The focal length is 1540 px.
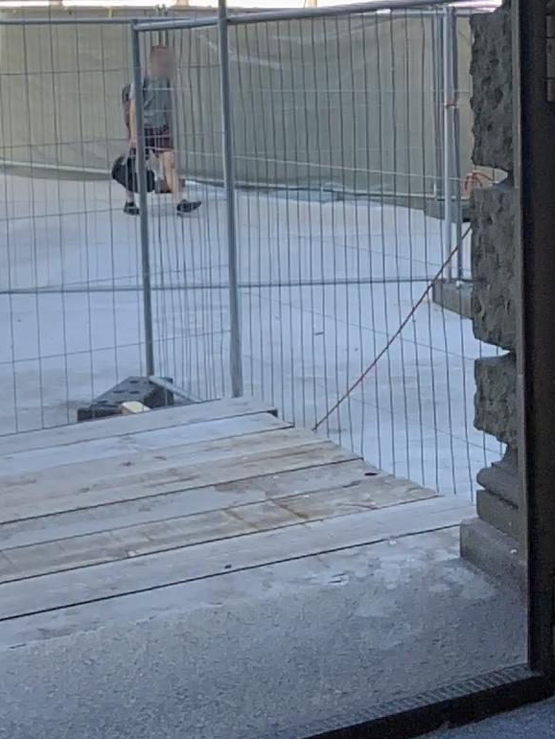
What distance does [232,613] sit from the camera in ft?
13.9

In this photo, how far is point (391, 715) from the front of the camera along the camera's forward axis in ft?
11.8

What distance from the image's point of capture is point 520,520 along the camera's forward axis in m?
3.71

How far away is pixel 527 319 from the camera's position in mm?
3570

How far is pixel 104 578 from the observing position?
4622 millimetres
